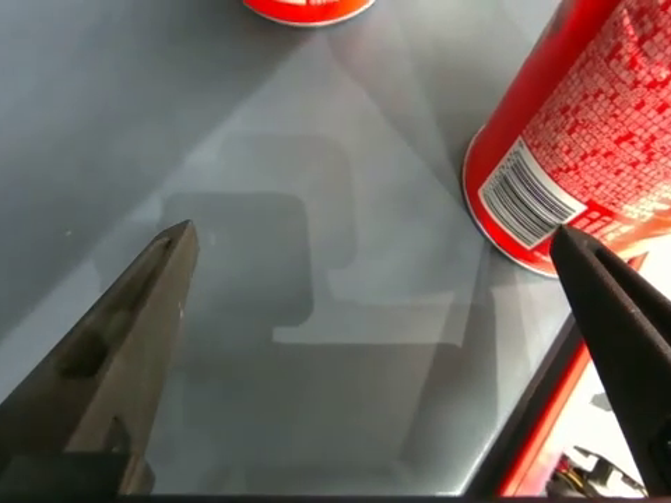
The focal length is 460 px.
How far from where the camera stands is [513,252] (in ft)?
0.484

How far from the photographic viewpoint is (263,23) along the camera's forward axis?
18.6 centimetres

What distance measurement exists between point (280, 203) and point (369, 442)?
0.082 meters

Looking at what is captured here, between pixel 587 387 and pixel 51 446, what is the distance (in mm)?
140

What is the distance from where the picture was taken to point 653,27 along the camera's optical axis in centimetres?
7.7

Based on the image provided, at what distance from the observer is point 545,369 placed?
0.464 feet

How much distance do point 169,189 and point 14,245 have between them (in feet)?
0.176

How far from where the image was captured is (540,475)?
0.129 meters

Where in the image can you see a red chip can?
(624, 126)

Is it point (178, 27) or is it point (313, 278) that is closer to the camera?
point (313, 278)

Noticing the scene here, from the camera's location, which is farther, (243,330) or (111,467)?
(243,330)

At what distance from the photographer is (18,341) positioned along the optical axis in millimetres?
144

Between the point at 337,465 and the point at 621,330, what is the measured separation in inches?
3.29

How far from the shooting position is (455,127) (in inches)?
6.69

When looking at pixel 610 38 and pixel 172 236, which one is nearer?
pixel 610 38

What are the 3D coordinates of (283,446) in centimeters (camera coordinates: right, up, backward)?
(-1.5, -5.7, -13.3)

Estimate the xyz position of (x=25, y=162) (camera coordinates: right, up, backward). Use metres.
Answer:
(-0.110, 0.031, -0.165)

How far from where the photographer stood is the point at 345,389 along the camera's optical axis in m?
0.139
